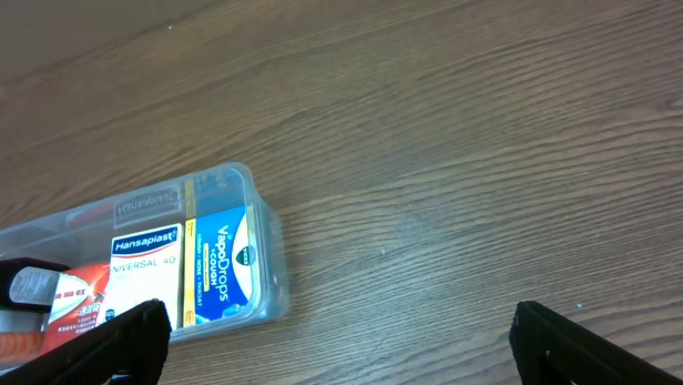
### I wonder if the spot at pixel (68, 99) is further away from the camera than the spot at pixel (599, 255).
Yes

### I wonder if the spot at pixel (130, 271) is further away from the camera than the spot at pixel (262, 130).
No

### I wonder if the spot at pixel (566, 254) is further away from the camera than the spot at pixel (135, 82).
No

### Please tell me the depth of the spot at pixel (328, 178) as seen from the camera. (Unit: cm) Roughly is fine. Use a full sentence.
The distance from the camera to the spot at pixel (328, 178) is 40 cm.

### If you measured straight from the spot at pixel (566, 254) to the spot at pixel (328, 178) with a ruler, what would you get (cm)? Roughly is fine. Use a full sentence.
The direct distance between the spot at pixel (566, 254) and the spot at pixel (328, 178) works out to 24 cm.

